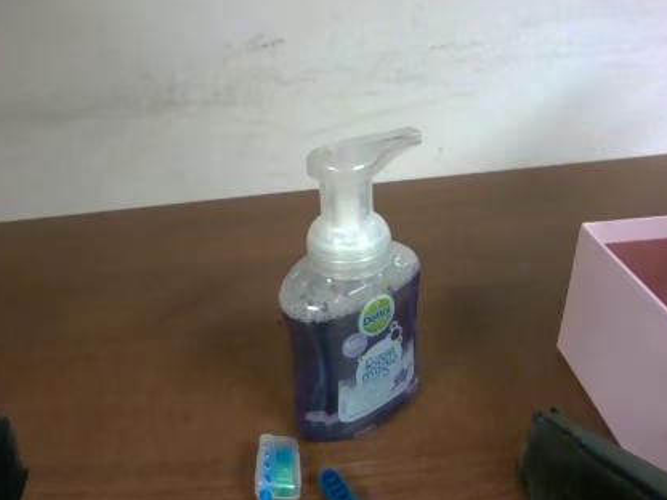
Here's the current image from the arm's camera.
hey which is further back, the spot at (x=515, y=475) or the pale wall at pixel (x=162, y=64)
A. the spot at (x=515, y=475) B. the pale wall at pixel (x=162, y=64)
-> B
Does the camera see the spot at (x=302, y=220) from a shorter distance than the spot at (x=286, y=403)?
A. Yes B. No
-> B
Give me the range from the camera to the spot at (x=53, y=130).
A. 94.0 centimetres B. 153.6 centimetres C. 57.5 centimetres
-> C
How far into the scene is the spot at (x=481, y=127), counting from the camera?
A. 60.9 centimetres B. 97.2 centimetres C. 38.1 centimetres
-> A
Estimate, in the real 3D scene, the distance from the pale wall at pixel (x=162, y=64) to the spot at (x=12, y=124).
A. 35.0 centimetres B. 110.7 centimetres C. 62.3 centimetres D. 19.7 centimetres
-> D
